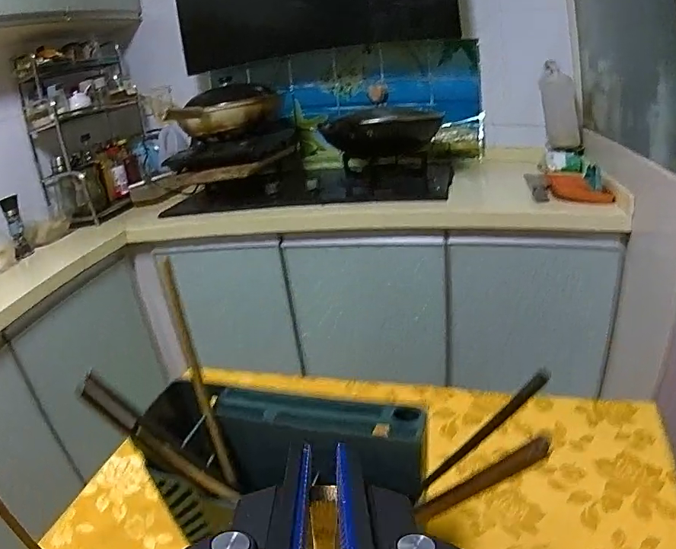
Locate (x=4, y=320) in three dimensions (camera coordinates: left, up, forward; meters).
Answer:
(0.668, -0.068, 0.766)

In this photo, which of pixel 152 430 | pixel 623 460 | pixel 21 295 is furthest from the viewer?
pixel 21 295

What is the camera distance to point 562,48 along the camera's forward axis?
1176mm

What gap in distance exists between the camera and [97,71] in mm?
1371

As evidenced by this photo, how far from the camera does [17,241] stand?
3.591 feet

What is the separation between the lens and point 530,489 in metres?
0.400

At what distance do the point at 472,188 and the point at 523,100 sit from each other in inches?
18.27

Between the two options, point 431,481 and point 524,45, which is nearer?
point 431,481

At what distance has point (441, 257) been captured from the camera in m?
0.964

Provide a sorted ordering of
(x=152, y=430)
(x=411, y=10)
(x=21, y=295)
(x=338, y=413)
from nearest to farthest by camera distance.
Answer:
(x=152, y=430) → (x=338, y=413) → (x=21, y=295) → (x=411, y=10)

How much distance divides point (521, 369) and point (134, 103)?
148.9cm

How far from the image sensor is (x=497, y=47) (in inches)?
48.61

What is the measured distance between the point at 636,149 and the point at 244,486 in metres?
0.924

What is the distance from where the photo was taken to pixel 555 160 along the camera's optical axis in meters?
1.190

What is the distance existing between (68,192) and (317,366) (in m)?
0.940

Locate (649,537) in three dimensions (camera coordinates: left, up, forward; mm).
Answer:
(-296, -229, 312)

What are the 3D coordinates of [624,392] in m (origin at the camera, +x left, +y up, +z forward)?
(-0.591, -0.220, 0.809)

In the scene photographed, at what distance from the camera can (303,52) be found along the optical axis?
1.267 metres

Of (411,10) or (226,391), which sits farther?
(411,10)

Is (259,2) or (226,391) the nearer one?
(226,391)

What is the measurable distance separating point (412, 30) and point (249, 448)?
1205 millimetres

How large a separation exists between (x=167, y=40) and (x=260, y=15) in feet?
1.448

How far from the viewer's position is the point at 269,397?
331mm
